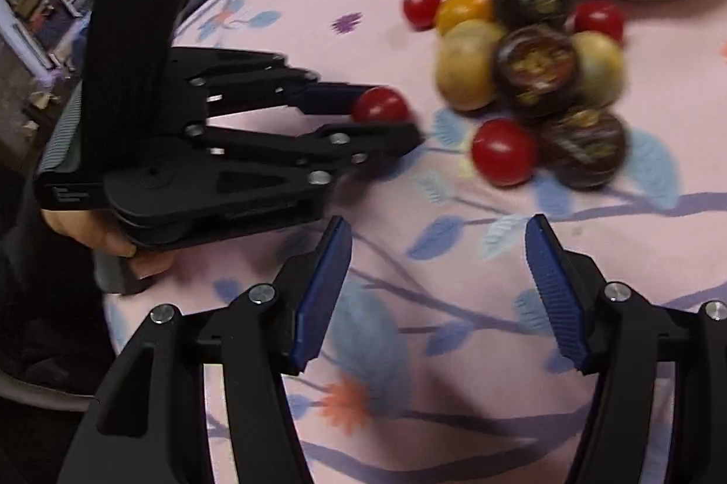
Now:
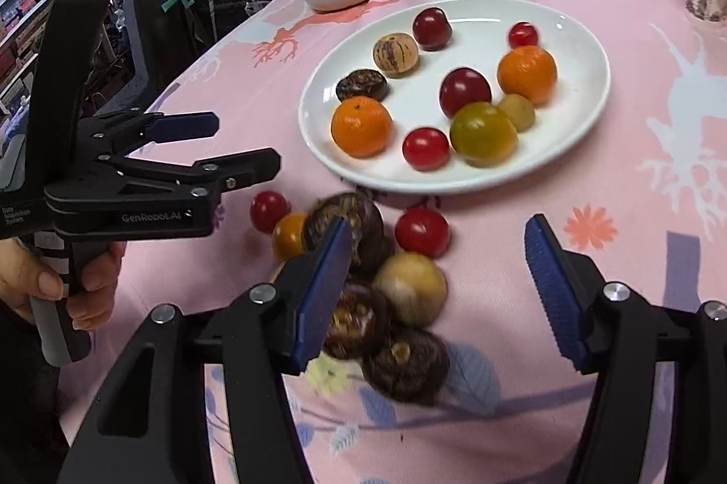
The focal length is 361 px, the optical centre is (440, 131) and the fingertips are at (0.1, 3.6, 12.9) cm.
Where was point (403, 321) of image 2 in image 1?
[585, 95]
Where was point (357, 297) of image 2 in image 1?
[555, 43]
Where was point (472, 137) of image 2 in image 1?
out of view
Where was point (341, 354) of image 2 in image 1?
[529, 104]
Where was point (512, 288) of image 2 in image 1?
[684, 88]
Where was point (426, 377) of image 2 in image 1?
[620, 144]
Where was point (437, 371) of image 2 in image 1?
[621, 148]
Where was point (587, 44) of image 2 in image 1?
out of view
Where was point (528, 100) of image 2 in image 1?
out of view
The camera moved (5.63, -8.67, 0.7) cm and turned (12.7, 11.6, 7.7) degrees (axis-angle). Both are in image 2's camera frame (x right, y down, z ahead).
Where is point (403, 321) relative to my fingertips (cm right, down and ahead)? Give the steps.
Match in image 1: (585, 95)
Lens distortion: too large to triangulate
Depth by eye ≈ 16.6 cm
Right of the camera ≈ -1.9 cm
Down from the camera ≈ 9.7 cm
From the fingertips = (right, down, depth) - fingertips = (-1.9, 9.7, 16.6) - (0.1, 3.6, 12.9) = (-2.0, 6.1, 3.7) cm
Between the fingers? no
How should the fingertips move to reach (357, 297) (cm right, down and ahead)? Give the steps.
Match in image 1: (555, 43)
Lens distortion: too large to triangulate
Depth by eye ≈ 15.4 cm
Right of the camera ≈ -3.9 cm
Down from the camera ≈ 7.9 cm
From the fingertips = (right, down, depth) - fingertips = (-3.9, 7.9, 15.4) - (0.1, 3.6, 12.9) = (-4.0, 4.3, 2.5) cm
Between the fingers? no
